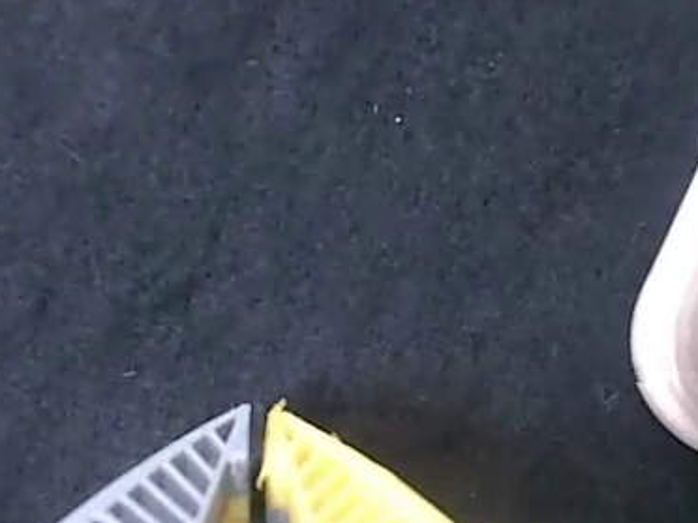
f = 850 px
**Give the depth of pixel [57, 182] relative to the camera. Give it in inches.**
Approximately 5.5 inches.

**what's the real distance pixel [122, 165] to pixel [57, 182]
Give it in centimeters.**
Approximately 1.1 centimeters.

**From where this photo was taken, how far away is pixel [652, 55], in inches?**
Approximately 5.9 inches.

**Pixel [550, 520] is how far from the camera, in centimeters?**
Approximately 13.9 centimeters.

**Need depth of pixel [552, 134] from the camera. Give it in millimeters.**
Approximately 148 millimeters.

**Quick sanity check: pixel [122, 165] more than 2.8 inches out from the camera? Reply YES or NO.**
YES.

